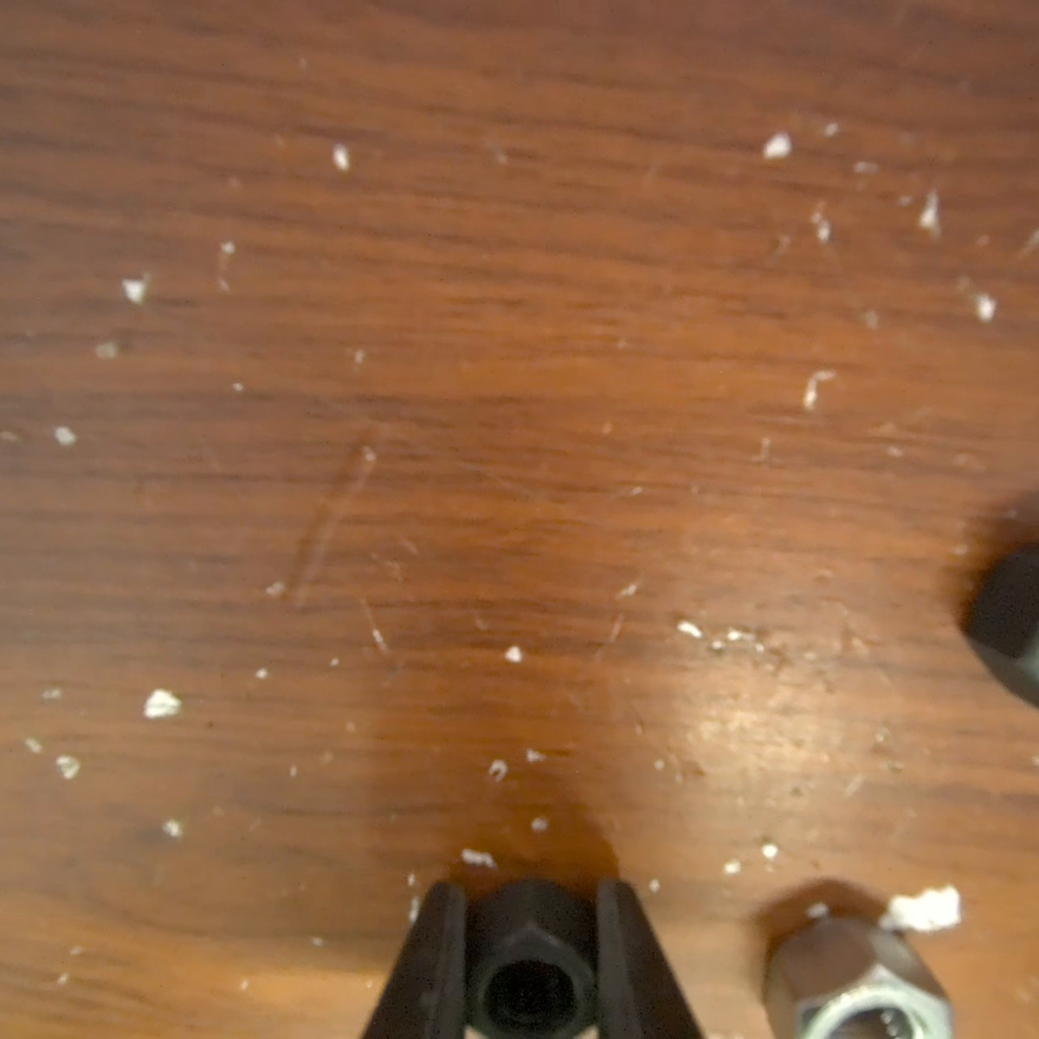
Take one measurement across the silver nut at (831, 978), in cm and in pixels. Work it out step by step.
Physical span ≈ 2.5 cm
Opposite edges: (766, 978), (935, 978)
Span in pixels = 935 - 766 = 169 px
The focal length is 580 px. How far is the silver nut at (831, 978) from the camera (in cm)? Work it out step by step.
Distance = focal length * physical span / span in pixels = 580 * 2.5 / 169 = 8.6 cm
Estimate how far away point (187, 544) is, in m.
0.077
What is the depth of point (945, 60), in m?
0.067
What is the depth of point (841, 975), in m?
0.086
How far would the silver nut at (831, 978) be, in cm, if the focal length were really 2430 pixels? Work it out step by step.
Distance = focal length * physical span / span in pixels = 2430 * 2.5 / 169 = 35.9 cm
